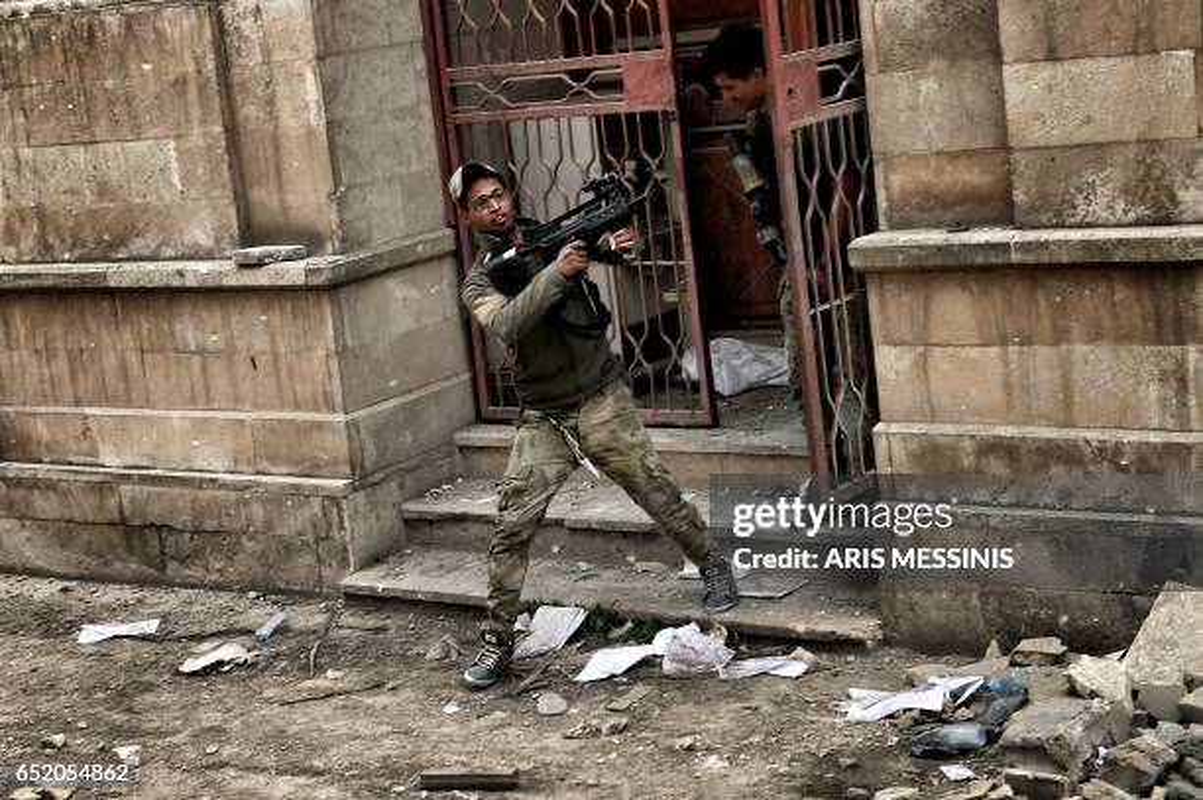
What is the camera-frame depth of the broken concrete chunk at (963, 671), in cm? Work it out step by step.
Edges: (905, 676), (1008, 663)
True size across the line of sight ≈ 39.6 cm
Apparent size = √((1008 - 905)² + (676 - 663)²) = 104 px
Focal length ≈ 2030 px
Depth = focal length · true size / apparent size = 2030 · 39.6 / 104 = 773.0 cm
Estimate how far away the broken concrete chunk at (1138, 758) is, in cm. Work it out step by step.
Edges: (1159, 736), (1114, 786)
True size across the line of sight ≈ 21.6 cm
Apparent size = √((1159 - 1114)² + (786 - 736)²) = 67 px
Depth = focal length · true size / apparent size = 2030 · 21.6 / 67 = 654.4 cm
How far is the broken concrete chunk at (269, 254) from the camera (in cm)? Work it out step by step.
Edges: (231, 259), (308, 251)
True size across the line of sight ≈ 37.3 cm
Apparent size = √((308 - 231)² + (259 - 251)²) = 77 px
Depth = focal length · true size / apparent size = 2030 · 37.3 / 77 = 983.4 cm
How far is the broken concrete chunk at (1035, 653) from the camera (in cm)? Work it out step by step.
Edges: (1011, 651), (1068, 651)
True size across the line of sight ≈ 21.7 cm
Apparent size = 1068 - 1011 = 57 px
Depth = focal length · true size / apparent size = 2030 · 21.7 / 57 = 772.8 cm
